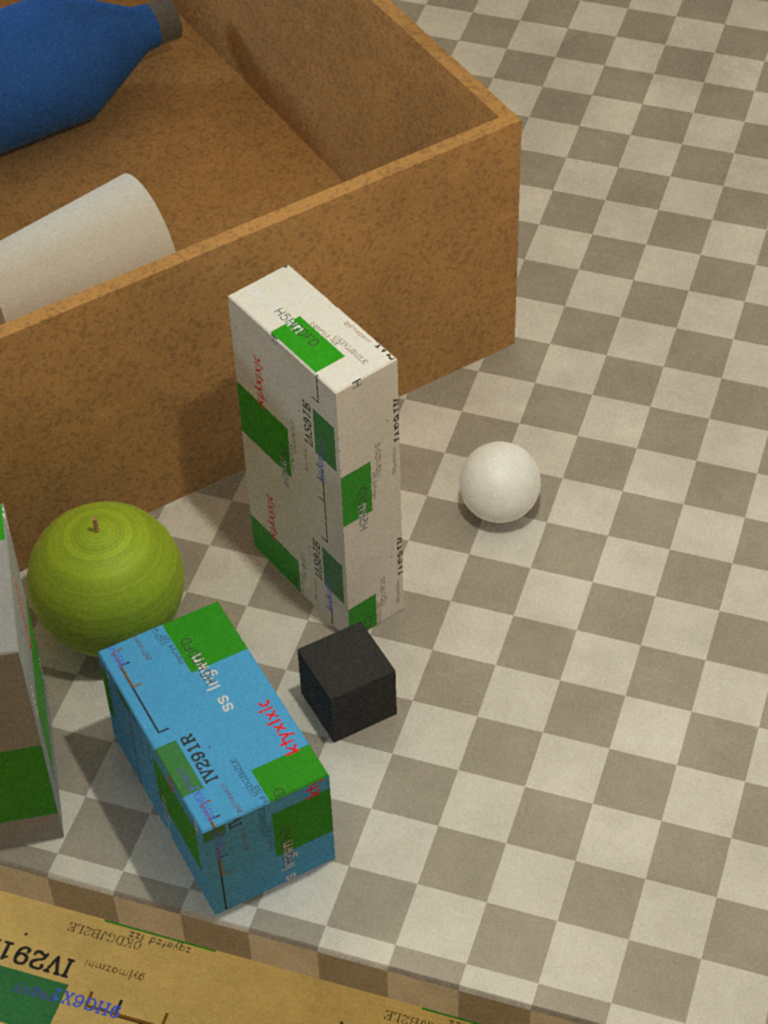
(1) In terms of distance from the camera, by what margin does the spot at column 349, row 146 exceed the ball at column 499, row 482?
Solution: Roughly 20.0 centimeters
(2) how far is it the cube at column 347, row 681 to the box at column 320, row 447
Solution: Roughly 12.3 centimeters
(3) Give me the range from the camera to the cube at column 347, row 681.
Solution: Roughly 107.1 centimeters
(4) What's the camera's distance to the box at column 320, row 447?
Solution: Roughly 104.0 centimeters
